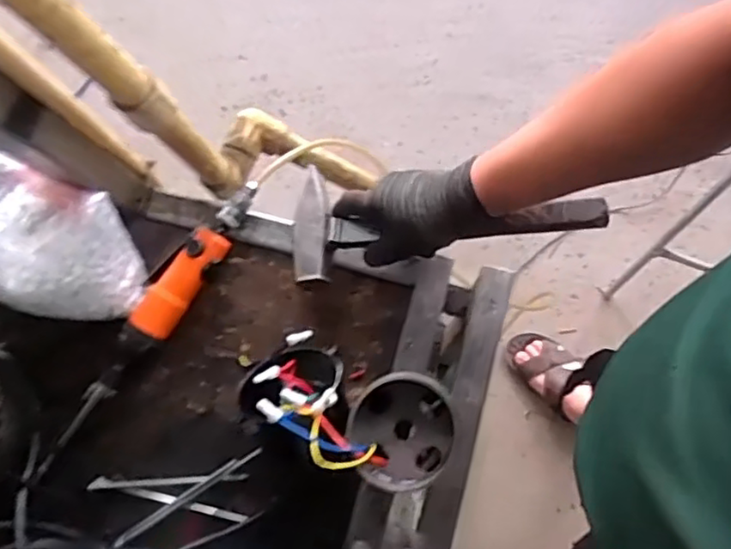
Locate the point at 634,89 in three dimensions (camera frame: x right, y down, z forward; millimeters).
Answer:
(187, -129, 430)

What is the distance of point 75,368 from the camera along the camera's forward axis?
27.44 inches

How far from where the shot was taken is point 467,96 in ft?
5.220

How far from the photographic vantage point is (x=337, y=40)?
167.9 cm

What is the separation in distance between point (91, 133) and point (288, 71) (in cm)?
112.1

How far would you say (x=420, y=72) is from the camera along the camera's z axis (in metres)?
1.655

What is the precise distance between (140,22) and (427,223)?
146.4cm

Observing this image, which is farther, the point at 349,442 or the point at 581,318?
the point at 581,318

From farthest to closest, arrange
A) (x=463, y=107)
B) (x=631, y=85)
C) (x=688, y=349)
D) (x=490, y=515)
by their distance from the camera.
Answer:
(x=463, y=107), (x=490, y=515), (x=631, y=85), (x=688, y=349)

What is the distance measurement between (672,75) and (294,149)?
46.5 cm

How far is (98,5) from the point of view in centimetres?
170.6

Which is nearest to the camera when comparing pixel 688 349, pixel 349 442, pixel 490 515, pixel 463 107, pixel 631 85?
pixel 688 349

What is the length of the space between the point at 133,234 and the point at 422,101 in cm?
103.2

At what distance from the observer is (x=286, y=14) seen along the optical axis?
169.8 cm

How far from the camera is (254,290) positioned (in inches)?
27.82

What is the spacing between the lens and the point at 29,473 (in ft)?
2.173

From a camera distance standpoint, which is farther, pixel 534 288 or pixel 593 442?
pixel 534 288

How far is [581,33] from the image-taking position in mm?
1618

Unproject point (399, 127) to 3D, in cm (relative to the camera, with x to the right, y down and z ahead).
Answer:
(8.3, -35.9, 156.2)

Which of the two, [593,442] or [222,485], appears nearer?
[593,442]

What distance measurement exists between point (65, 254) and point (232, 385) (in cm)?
20.0

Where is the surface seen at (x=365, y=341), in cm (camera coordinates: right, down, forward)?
(0.2, 6.9, 69.4)

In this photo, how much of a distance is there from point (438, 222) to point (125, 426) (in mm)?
376
